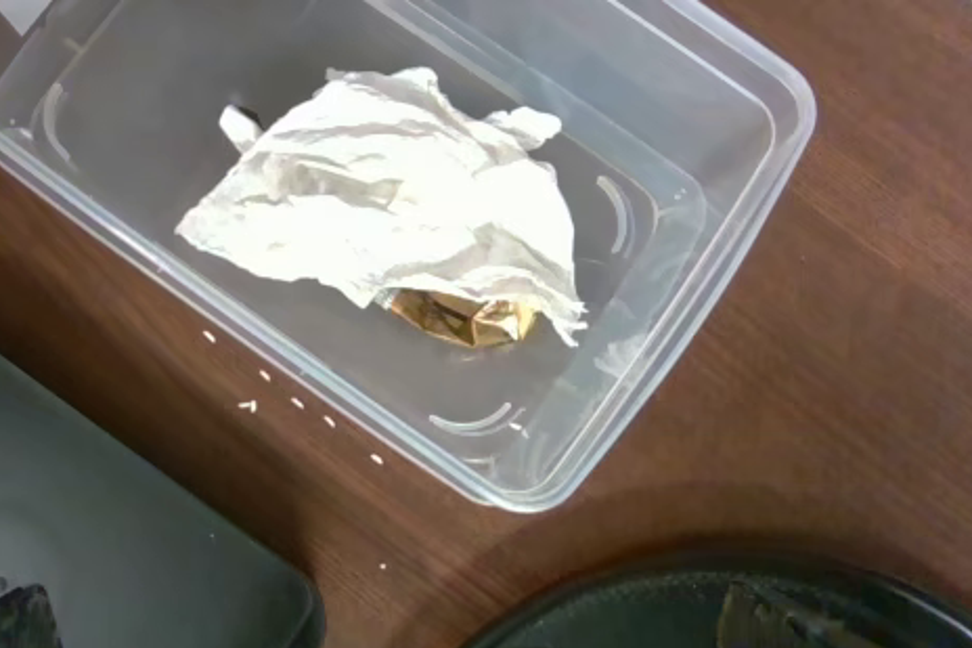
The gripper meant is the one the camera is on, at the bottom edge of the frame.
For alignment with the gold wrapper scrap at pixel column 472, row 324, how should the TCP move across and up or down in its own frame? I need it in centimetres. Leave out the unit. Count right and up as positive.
[3.4, -3.8]
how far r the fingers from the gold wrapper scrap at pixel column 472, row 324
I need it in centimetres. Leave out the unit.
21.5
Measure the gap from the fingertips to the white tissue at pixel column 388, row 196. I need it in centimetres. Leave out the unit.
22.7
